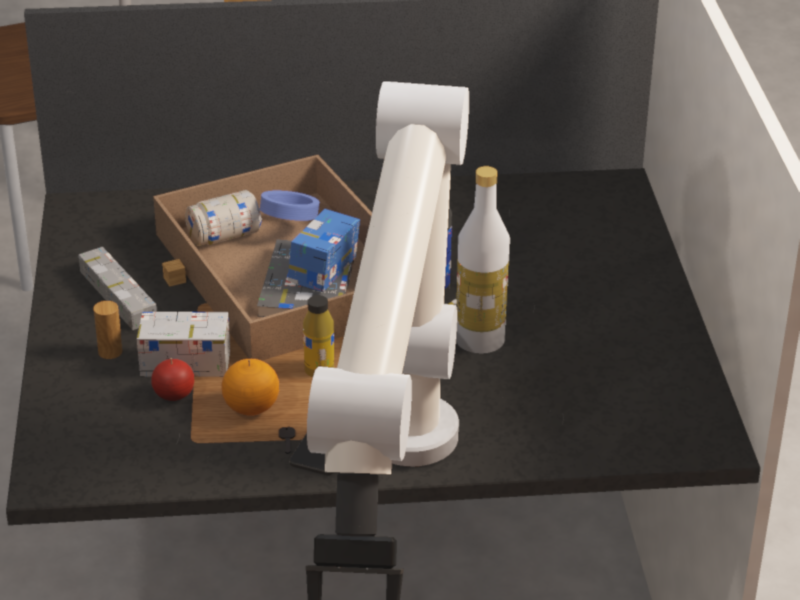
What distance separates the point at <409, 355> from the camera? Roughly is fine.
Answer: Approximately 8 feet.
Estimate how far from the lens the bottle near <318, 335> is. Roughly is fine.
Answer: Approximately 9 feet.
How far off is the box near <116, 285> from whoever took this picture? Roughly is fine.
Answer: Approximately 9 feet.
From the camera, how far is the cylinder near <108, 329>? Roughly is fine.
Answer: Approximately 9 feet.
